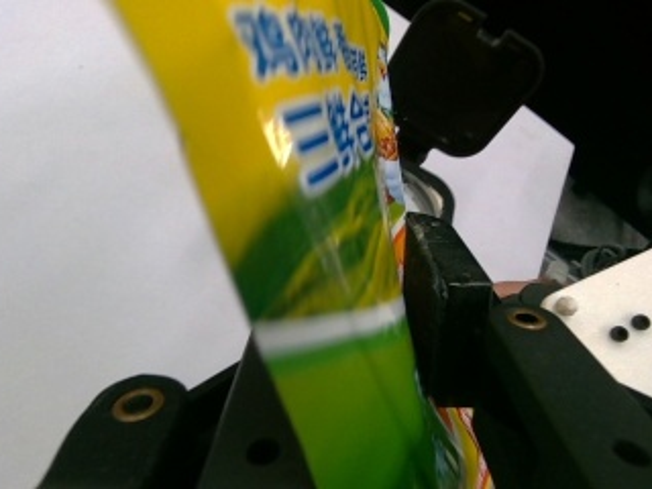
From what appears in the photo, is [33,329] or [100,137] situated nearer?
[33,329]

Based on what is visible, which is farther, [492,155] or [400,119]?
[492,155]

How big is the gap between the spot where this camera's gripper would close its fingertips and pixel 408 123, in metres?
0.170

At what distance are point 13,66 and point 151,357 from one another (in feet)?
0.708

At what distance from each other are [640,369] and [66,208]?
283 millimetres

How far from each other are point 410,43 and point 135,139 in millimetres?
189

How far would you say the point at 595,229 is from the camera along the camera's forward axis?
1.568m

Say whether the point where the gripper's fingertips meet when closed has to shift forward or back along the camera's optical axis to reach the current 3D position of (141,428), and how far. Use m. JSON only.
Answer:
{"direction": "back", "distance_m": 0.055}

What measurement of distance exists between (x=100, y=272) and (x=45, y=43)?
0.585 feet

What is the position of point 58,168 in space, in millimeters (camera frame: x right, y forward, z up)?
(-162, 270, 46)

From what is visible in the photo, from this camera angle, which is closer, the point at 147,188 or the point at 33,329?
the point at 33,329

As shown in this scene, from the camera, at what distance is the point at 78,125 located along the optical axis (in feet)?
0.946

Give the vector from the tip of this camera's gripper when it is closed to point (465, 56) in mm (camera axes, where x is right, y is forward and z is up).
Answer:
(60, 115, 100)

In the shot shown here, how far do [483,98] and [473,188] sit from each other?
0.545ft

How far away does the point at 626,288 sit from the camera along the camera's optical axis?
12.9cm

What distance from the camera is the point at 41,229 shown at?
0.250 m

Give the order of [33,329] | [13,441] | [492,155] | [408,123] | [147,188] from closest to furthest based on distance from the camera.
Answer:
[13,441] < [33,329] < [408,123] < [147,188] < [492,155]

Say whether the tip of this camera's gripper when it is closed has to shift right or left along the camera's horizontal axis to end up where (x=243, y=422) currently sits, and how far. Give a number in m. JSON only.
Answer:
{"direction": "left", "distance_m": 0.023}

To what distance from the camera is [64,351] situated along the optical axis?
8.90 inches

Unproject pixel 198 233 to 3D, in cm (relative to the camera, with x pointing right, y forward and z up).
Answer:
(-8.1, 28.3, 0.7)

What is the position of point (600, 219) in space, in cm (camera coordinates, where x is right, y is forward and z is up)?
(101.4, 160.4, 9.4)

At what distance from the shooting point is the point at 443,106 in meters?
0.250

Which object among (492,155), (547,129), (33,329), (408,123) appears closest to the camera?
(33,329)

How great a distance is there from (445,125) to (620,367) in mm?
169

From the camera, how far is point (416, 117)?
0.258 m

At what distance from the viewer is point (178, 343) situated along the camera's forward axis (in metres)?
0.247

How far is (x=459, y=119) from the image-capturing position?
0.825 ft
